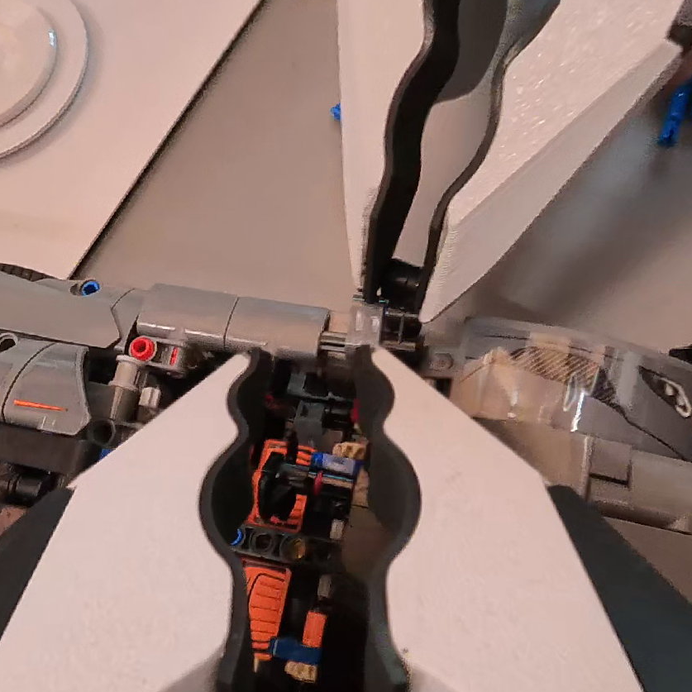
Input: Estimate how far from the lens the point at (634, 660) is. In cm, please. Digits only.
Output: 6.8
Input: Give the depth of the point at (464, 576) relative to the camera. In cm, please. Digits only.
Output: 7.8
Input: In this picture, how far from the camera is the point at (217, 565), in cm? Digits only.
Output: 7.8
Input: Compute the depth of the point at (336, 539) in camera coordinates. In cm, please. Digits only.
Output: 15.2
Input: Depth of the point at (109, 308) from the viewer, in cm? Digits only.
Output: 17.2
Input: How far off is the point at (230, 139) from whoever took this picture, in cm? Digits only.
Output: 25.3
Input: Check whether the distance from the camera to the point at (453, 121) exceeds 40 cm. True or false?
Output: false
